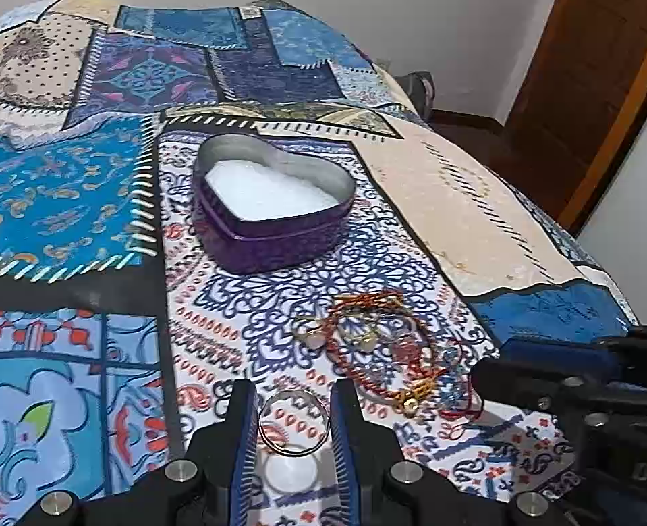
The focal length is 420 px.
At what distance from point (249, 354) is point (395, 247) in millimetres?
129

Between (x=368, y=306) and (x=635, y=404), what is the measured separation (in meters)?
0.145

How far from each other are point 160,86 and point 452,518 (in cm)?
59.1

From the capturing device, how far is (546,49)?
171.4 cm

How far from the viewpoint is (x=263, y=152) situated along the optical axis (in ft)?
0.892

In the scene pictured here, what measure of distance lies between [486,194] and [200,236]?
0.277 m

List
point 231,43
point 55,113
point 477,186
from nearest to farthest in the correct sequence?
point 477,186, point 55,113, point 231,43

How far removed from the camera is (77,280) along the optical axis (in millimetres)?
191

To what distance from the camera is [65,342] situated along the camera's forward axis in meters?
0.158

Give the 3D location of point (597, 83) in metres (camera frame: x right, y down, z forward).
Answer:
(1.260, -0.834, 1.462)

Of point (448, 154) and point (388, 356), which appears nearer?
point (388, 356)

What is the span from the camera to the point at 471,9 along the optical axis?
1608 millimetres

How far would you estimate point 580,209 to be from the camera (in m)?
1.127

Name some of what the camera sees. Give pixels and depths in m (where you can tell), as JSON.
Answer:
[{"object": "thin silver bangle", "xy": [293, 423]}, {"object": "purple heart-shaped tin", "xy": [270, 214]}, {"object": "patchwork bedspread", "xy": [24, 231], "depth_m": 0.206}, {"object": "wooden door", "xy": [625, 2]}]

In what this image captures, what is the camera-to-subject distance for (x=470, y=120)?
2.126 metres

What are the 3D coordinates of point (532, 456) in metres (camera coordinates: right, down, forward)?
(0.093, 0.082, 0.150)

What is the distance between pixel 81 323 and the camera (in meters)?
0.170
